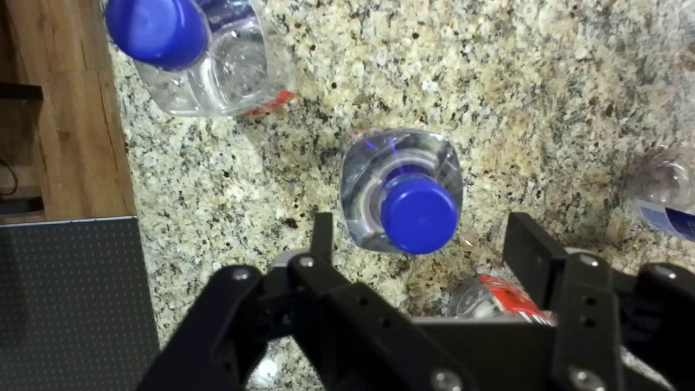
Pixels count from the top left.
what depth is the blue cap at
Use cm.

15.3

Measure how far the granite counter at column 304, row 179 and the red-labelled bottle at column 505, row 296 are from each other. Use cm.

18.3

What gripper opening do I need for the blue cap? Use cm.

2.8

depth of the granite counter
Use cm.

33.5

